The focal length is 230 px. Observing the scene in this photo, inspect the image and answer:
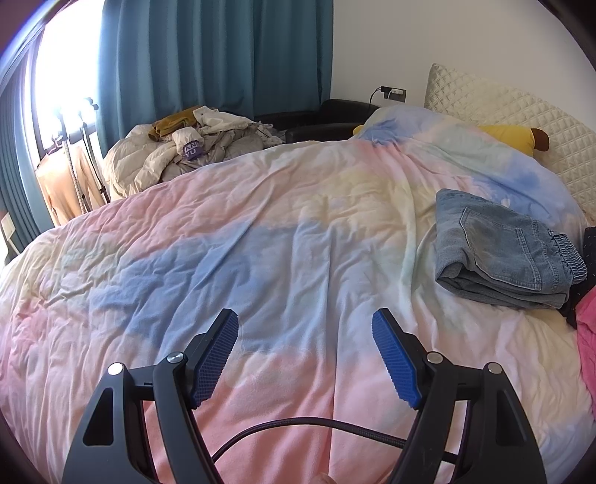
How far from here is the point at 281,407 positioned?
17.8 centimetres

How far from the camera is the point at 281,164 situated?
558mm

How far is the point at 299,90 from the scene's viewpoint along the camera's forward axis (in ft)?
4.724

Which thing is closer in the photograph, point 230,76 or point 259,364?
point 259,364

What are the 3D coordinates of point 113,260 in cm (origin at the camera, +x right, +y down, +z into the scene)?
(-36.6, 2.0, 32.6)

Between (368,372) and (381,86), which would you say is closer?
(368,372)

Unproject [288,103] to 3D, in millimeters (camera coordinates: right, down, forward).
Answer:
(-115, -1113, 1467)

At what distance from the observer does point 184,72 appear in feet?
3.079

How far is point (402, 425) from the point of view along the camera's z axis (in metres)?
0.146

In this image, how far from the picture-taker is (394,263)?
1.141 feet

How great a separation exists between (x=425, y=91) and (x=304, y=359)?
1.370 metres

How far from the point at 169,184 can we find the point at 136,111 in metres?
1.045

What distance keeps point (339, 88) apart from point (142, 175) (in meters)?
1.514

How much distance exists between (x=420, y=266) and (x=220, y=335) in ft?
1.102

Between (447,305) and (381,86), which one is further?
(381,86)

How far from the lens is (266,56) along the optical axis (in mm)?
1128

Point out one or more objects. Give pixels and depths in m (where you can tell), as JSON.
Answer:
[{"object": "pastel duvet", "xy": [261, 242], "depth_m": 0.372}, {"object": "crumpled pink garment", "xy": [587, 320]}, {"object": "cable", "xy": [298, 421]}]

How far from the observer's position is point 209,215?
0.421m
